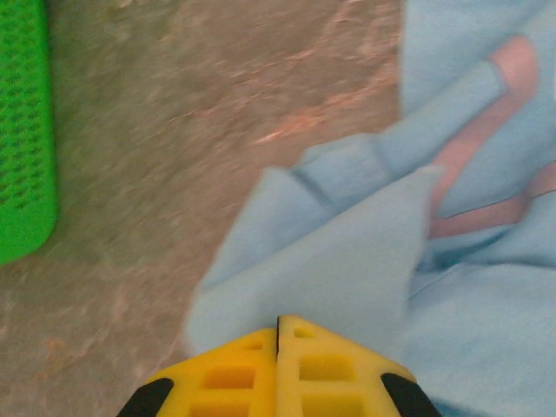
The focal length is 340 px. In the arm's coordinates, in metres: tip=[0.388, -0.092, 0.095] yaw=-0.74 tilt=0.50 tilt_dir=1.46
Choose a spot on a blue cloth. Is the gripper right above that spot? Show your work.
Blue cloth: pixel (327, 245)
Spot straight below the gripper: (301, 306)
Offset right in the picture: about 0.007 m
Offset up in the picture: about 0.020 m
Picture right, in the arm's axes = (cos(yaw), sin(yaw)) = (cos(-0.74), sin(-0.74)) = (0.738, -0.674)
Picture up, in the arm's axes = (-sin(yaw), cos(yaw)) = (0.674, 0.738)
Move = offset right * picture right + offset up * picture up = 0.007 * (0.738, -0.674) + 0.020 * (0.674, 0.738) = (0.019, 0.010) m
New position = tip + move = (0.388, -0.092) + (0.019, 0.010) = (0.407, -0.082) m
Length of the move = sqrt(0.019^2 + 0.010^2) = 0.021 m
Lined up (within 0.02 m)? 0.021 >= 0.02, so no
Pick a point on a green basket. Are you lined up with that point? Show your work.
Green basket: pixel (28, 184)
Spot straight below the gripper: (301, 306)
Offset right in the picture: about -0.188 m
Offset up in the picture: about 0.047 m
Picture right, in the arm's axes = (cos(yaw), sin(yaw)) = (cos(-0.74), sin(-0.74)) = (0.738, -0.674)
Picture up, in the arm's axes = (-sin(yaw), cos(yaw)) = (0.674, 0.738)
Move = offset right * picture right + offset up * picture up = -0.188 * (0.738, -0.674) + 0.047 * (0.674, 0.738) = (-0.107, 0.161) m
New position = tip + move = (0.388, -0.092) + (-0.107, 0.161) = (0.281, 0.069) m
Length of the move = sqrt((-0.107)^2 + 0.161^2) = 0.193 m
Lined up (within 0.02 m)? 0.193 >= 0.02, so no
